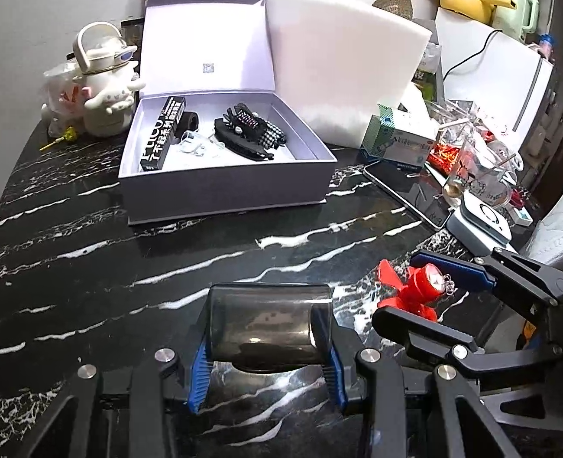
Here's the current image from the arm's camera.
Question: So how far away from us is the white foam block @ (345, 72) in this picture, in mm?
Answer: 351mm

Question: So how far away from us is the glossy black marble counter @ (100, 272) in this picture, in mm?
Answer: 196mm

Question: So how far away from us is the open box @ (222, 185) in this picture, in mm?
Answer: 248mm

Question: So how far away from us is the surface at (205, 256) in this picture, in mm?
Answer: 232mm

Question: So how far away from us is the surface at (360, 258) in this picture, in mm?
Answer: 264mm

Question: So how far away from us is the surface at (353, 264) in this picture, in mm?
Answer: 256mm

